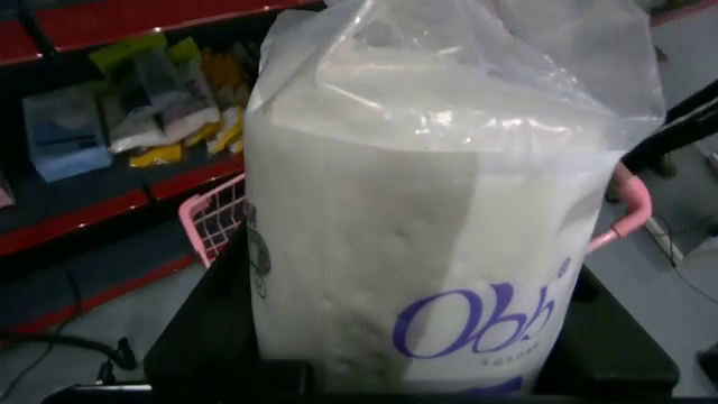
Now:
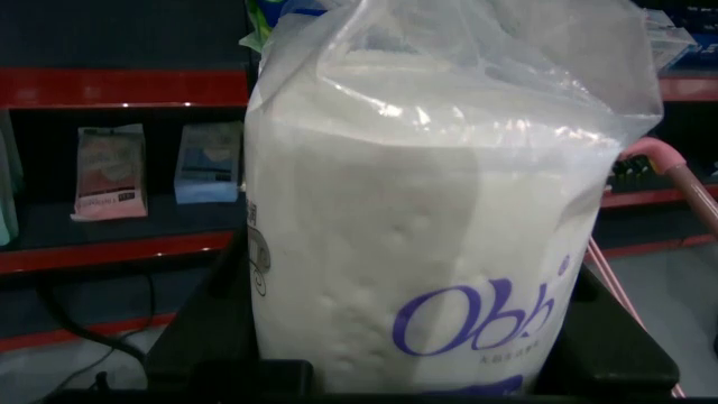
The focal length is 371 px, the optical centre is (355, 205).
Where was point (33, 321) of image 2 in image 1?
out of view
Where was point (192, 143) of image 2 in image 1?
[38, 115]
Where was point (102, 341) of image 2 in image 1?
[35, 339]
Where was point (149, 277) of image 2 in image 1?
[62, 265]
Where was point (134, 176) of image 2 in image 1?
out of view
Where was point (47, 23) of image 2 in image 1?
out of view
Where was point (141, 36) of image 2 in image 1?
out of view
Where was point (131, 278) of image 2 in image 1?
[43, 271]
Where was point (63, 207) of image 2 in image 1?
out of view
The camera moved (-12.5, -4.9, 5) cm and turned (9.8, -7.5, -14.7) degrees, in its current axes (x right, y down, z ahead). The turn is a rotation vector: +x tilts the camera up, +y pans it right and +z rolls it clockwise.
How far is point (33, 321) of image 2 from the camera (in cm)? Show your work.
Match in image 1: out of view, so can't triangulate
Estimated depth ~ 93.4 cm
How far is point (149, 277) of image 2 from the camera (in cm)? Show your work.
Match in image 1: (62, 265)
Lens distortion: small
Corrected for the turn = (62, 265) rotated by (-9.8, 7.5, 14.7) degrees = (115, 256)
Shift in x = 115 - 149 = -34 px
Pixels from centre = 115 - 355 = -240 px
Depth = (focal length * move right - pixels from centre * move ahead) / shift = (371 * (-12.5) - (-240) * 5) / (-34) = (-4637.5 - (-1200)) / (-34) = -3437.5 / (-34) = 101.1 cm
